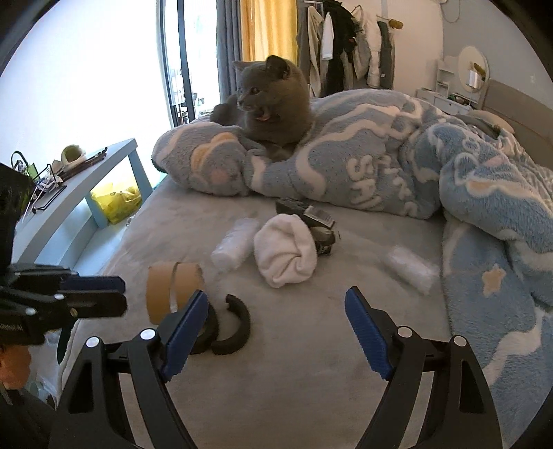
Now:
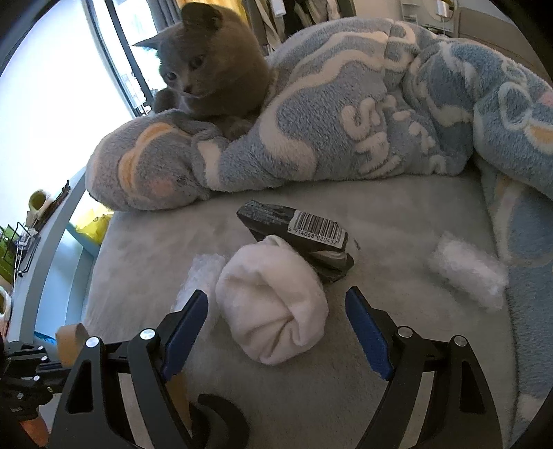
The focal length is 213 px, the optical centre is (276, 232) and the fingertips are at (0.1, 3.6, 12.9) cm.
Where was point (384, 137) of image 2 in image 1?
[373, 183]
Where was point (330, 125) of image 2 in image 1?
[339, 168]
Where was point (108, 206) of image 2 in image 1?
[169, 177]
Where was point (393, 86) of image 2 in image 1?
[392, 150]
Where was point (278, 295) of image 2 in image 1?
[295, 240]
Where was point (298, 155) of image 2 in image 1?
[316, 181]
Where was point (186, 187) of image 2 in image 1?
[235, 182]
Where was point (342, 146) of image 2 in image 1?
[343, 182]
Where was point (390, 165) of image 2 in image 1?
[373, 202]
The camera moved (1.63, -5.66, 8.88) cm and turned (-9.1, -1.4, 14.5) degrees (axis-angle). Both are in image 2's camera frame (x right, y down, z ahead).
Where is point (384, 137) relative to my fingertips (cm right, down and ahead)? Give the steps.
In image 1: (373, 183)
Lens distortion: too large to triangulate
Depth ≈ 16.2 cm
Right of the camera ≈ 9.9 cm
Down from the camera ≈ -8.7 cm
Offset = (right, down, depth) - fingertips = (9.9, -8.7, 16.2) - (0.1, 3.6, 12.9) = (9.8, -12.3, 3.3) cm
Is that point where the fingertips would close? no
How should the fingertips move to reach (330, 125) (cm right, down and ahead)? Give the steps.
In image 1: (339, 168)
Lens distortion: too large to triangulate
Depth ≈ 15.1 cm
Right of the camera ≈ 4.4 cm
Down from the camera ≈ -8.6 cm
Offset = (right, down, depth) - fingertips = (4.4, -8.6, 15.1) - (0.1, 3.6, 12.9) = (4.3, -12.2, 2.2) cm
Is that point where the fingertips would close? no
